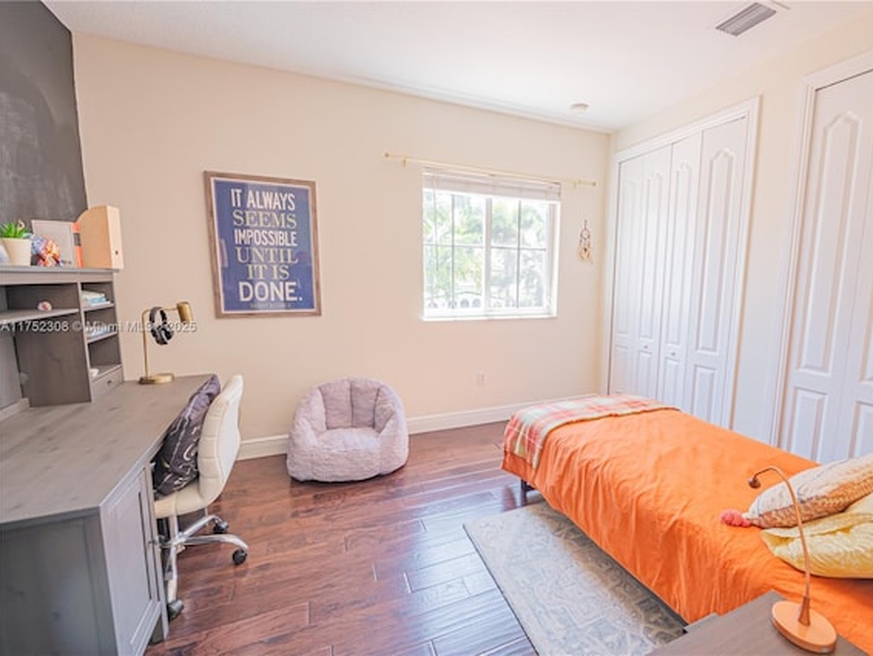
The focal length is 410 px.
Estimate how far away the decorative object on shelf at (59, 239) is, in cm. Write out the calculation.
Endpoints: (32, 231), (79, 231)
Physical span ≈ 23.3 cm
Apparent span = 79 − 32 = 47 px
Depth = focal length × physical span / apparent span = 410 × 23.3 / 47 = 203.3 cm
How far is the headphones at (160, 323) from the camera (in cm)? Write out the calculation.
Endpoints: (151, 307), (167, 344)
Physical span ≈ 23.7 cm
Apparent span = √((167 − 151)² + (344 − 307)²) = 40 px
Depth = focal length × physical span / apparent span = 410 × 23.7 / 40 = 242.9 cm
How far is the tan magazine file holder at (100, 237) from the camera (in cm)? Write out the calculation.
Endpoints: (99, 205), (99, 268)
Physical span ≈ 33.9 cm
Apparent span = 268 − 205 = 63 px
Depth = focal length × physical span / apparent span = 410 × 33.9 / 63 = 220.6 cm
